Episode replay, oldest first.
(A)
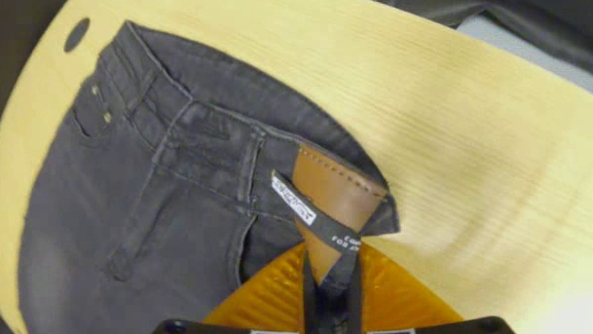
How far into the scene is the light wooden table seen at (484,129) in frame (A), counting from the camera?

13.1 cm.

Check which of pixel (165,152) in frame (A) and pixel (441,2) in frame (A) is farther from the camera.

Pixel (441,2) in frame (A).

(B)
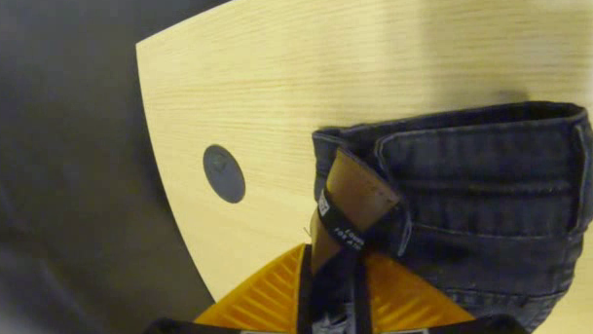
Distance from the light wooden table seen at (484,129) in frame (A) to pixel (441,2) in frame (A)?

89.0 cm.

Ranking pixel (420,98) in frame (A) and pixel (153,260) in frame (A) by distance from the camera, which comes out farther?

Pixel (153,260) in frame (A).

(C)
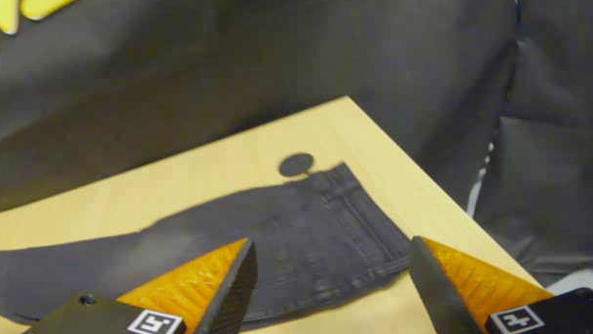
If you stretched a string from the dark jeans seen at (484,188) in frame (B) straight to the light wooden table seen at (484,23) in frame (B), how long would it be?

8.2 cm.

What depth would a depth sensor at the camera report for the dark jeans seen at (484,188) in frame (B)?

11.0 cm.

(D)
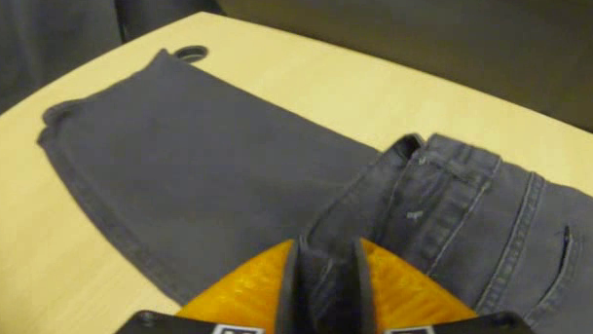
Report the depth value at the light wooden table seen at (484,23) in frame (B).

10.3 cm.

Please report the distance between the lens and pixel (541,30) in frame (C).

45.0 cm.

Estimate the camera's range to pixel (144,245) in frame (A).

17.8 cm.

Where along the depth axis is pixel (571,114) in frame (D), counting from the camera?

29.5 cm.

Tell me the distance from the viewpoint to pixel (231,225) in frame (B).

29.6 cm.

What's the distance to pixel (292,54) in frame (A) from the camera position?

17.3 cm.

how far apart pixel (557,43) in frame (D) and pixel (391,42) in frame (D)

23.2 cm.

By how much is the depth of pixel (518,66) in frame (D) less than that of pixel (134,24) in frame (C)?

9.3 cm.

